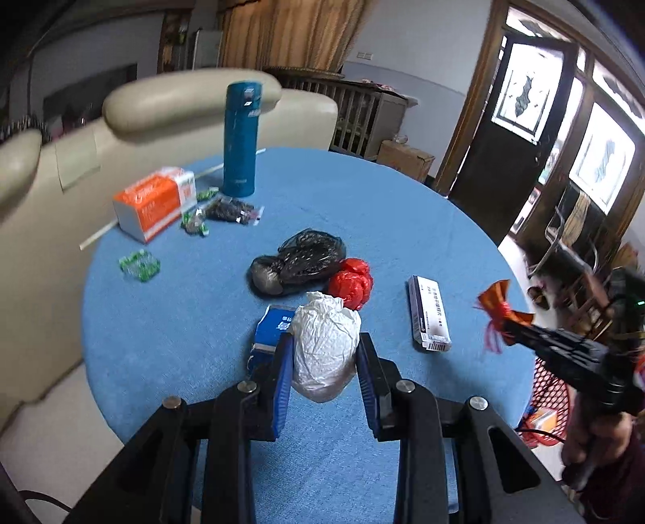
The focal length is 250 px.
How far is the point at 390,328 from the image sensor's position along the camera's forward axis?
29.9 centimetres

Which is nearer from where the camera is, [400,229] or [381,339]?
[381,339]

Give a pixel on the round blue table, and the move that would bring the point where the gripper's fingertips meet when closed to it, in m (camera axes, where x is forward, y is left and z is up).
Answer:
[202,323], offset (0.123, 0.135, -0.017)

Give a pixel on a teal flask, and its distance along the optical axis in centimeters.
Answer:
[241,139], 36.6 centimeters

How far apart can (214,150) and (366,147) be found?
1.687 m

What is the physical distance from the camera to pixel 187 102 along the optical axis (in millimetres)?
408

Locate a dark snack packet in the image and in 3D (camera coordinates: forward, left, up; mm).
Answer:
[232,210], at (389, 151, 113)

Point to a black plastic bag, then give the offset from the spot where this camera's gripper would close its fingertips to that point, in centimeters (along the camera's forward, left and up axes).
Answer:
(300, 260), offset (14.8, 2.3, 5.3)

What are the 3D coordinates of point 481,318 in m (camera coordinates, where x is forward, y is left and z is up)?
(0.340, -0.261, -0.068)

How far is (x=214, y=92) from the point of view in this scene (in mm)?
446

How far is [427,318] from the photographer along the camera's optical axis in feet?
0.981

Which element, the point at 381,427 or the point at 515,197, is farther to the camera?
the point at 515,197

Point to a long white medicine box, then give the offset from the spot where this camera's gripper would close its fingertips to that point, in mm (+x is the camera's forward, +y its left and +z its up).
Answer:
[429, 315], offset (174, -143, -16)

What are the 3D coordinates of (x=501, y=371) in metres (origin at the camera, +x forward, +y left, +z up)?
(0.273, -0.263, -0.137)

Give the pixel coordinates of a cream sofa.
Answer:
(53, 190)

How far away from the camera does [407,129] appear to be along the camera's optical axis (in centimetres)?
215.9

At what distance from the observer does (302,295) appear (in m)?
0.310

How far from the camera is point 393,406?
7.3 cm

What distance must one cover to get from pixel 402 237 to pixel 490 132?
2.187 m

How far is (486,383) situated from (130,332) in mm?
453

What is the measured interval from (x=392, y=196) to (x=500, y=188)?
5.677ft

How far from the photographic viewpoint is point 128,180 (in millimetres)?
419

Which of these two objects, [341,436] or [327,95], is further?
[327,95]
